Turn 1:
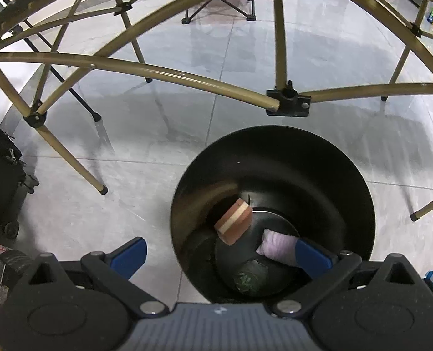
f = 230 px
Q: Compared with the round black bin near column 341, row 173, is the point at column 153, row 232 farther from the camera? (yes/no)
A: Yes.
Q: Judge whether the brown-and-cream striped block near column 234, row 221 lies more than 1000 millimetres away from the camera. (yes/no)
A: No.
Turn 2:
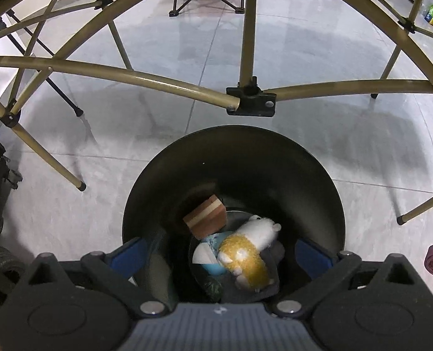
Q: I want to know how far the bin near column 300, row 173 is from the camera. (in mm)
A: About 254 millimetres.
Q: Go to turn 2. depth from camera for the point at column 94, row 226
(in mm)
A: About 494 millimetres.
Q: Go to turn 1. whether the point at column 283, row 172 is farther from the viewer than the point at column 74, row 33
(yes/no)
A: No.
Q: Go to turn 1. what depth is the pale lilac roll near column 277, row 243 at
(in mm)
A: About 413 millimetres.
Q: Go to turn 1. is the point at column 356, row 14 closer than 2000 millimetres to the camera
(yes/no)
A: Yes.
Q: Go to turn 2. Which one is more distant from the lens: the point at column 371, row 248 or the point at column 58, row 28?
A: The point at column 58, row 28.
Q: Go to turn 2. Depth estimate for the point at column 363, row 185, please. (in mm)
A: About 490 millimetres.
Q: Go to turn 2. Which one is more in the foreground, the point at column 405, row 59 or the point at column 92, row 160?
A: The point at column 92, row 160.
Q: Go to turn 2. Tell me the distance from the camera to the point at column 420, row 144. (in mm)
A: About 527 millimetres.
